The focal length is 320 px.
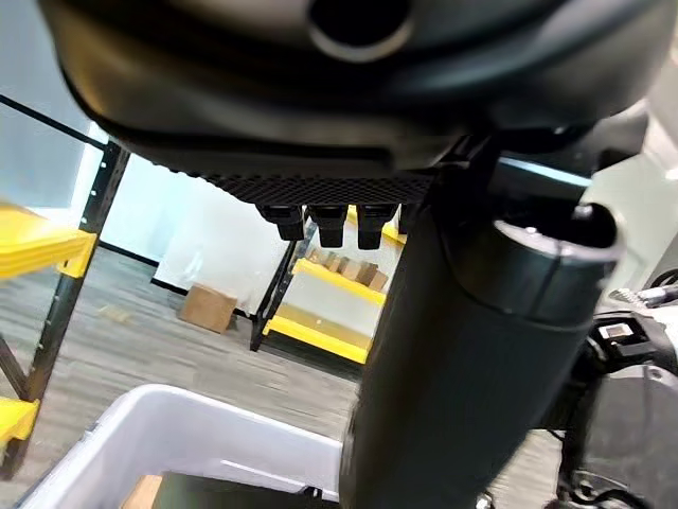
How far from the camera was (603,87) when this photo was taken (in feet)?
0.148

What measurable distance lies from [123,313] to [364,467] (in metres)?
1.623

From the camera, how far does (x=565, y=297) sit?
58 millimetres

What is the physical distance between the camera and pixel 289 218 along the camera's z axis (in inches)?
4.67

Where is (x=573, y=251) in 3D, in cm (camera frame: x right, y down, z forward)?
(3.9, -0.4, 5.6)

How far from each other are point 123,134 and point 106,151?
2.420ft

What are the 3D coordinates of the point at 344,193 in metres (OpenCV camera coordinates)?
(-0.001, -0.020, 0.080)

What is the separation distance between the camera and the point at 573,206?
6.0cm

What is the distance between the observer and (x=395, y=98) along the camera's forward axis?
1.85 inches

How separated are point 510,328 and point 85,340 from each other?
4.691ft

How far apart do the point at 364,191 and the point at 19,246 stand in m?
0.588

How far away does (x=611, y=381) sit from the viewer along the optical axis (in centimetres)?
17.1

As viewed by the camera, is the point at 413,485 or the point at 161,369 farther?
the point at 161,369

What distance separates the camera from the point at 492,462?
0.083m

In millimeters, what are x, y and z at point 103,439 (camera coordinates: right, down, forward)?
(-282, 189, 370)

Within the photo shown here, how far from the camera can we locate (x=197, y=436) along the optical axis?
19.86 inches

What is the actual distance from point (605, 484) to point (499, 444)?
0.414 feet

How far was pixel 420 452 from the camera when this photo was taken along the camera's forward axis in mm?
86

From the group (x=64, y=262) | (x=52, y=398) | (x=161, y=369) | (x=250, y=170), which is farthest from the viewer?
(x=161, y=369)

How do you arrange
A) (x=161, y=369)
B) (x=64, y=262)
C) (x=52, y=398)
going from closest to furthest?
(x=64, y=262), (x=52, y=398), (x=161, y=369)

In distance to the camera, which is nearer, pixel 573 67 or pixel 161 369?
pixel 573 67

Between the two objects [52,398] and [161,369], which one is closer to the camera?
[52,398]
